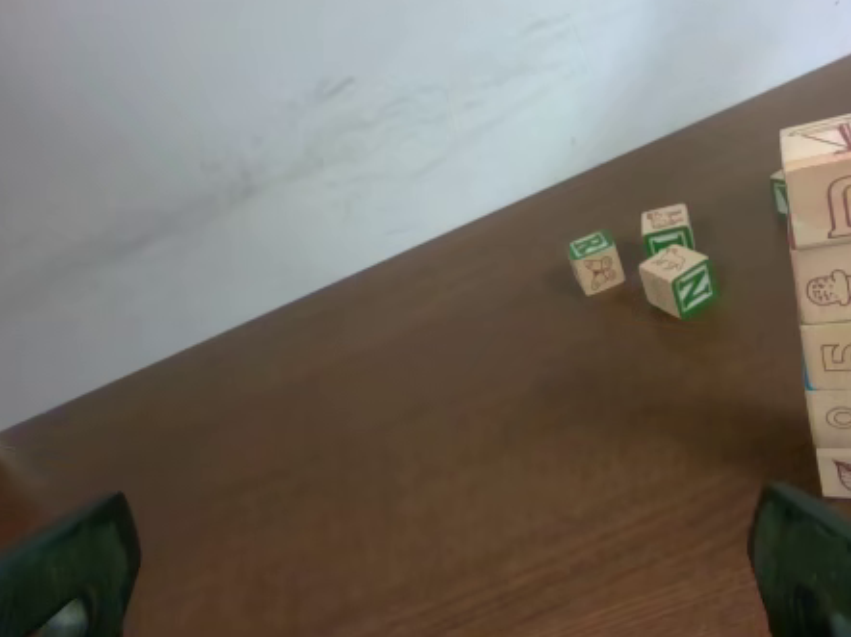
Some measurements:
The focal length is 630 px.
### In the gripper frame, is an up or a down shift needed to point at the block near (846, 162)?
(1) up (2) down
1

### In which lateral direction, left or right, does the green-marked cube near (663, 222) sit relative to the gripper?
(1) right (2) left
1

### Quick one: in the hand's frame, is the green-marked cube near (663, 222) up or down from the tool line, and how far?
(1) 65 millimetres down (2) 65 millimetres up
1

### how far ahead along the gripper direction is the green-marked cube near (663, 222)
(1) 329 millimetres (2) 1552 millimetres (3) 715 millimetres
1

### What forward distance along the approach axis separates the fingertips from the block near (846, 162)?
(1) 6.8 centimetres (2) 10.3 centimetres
2

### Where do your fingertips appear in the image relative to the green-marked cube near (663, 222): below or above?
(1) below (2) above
1

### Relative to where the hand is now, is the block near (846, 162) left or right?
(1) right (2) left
1

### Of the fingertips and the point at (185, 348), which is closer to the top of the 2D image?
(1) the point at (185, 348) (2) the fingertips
1

